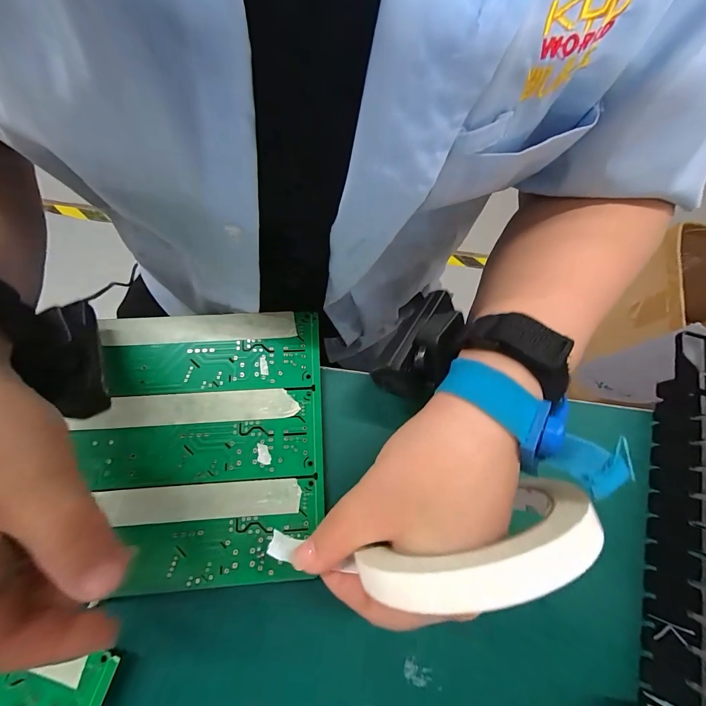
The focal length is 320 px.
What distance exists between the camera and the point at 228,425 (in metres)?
0.21

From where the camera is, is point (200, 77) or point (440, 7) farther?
point (200, 77)

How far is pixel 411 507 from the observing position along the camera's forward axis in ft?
0.40

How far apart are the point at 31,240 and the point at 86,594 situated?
215 millimetres

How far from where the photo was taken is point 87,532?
0.12 meters

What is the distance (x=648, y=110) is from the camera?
15.6 centimetres

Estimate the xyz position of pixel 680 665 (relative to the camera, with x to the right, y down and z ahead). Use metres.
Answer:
(0.172, 0.165, 0.168)

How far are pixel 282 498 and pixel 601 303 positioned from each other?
22.5 centimetres

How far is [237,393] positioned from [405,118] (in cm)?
18.2

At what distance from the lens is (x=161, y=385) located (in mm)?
217

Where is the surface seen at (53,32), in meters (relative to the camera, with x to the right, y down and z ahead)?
(-0.101, -0.108, 0.108)

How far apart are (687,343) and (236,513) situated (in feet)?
1.06

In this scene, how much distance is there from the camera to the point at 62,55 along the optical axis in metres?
0.11

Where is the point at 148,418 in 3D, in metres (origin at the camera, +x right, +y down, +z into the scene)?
(-0.134, 0.042, 0.209)

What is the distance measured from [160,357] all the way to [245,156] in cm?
14.7

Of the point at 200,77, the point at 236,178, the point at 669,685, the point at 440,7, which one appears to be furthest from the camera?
the point at 669,685

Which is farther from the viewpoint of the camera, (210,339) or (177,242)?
(210,339)

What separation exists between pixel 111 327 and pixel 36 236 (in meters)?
0.07

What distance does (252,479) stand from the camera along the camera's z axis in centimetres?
20.5

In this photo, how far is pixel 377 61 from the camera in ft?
0.36

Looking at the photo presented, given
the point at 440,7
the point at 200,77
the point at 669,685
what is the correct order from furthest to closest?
the point at 669,685 > the point at 200,77 > the point at 440,7

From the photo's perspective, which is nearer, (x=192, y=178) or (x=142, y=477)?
(x=192, y=178)

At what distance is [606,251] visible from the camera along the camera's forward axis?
184 mm
